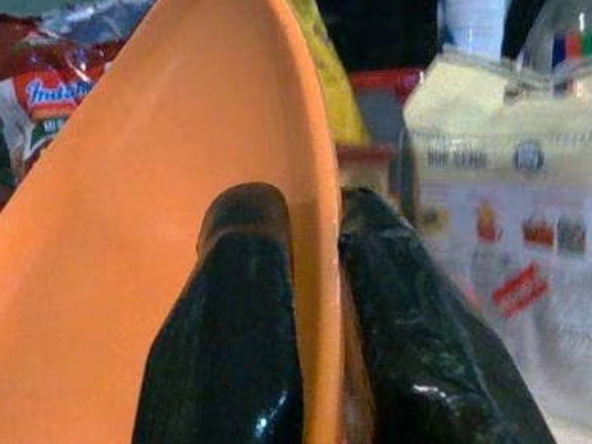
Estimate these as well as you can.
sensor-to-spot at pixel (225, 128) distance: 5.8 inches.
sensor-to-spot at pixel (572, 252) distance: 13.4 inches.
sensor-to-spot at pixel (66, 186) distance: 8.6 inches.
